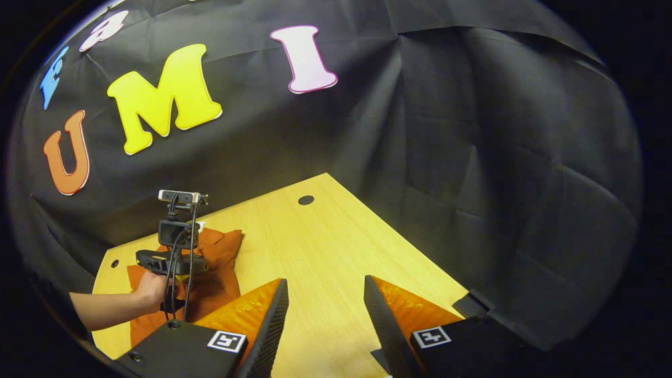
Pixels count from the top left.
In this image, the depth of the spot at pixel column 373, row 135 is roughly 825 mm.
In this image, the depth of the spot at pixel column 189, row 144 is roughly 528 mm.
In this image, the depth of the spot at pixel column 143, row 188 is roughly 500 mm.
